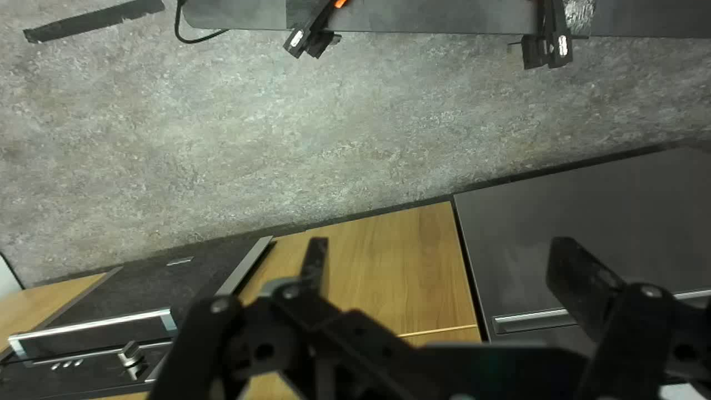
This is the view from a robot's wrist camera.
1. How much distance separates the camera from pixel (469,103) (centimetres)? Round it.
Roughly 119cm.
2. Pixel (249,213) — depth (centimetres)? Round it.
It's roughly 142cm from the lens.
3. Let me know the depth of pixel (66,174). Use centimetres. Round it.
Looks like 147cm.
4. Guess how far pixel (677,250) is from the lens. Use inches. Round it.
It's 26in away.
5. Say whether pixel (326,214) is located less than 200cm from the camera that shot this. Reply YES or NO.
YES
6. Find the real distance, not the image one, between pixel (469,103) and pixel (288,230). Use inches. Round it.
Looks like 28in.
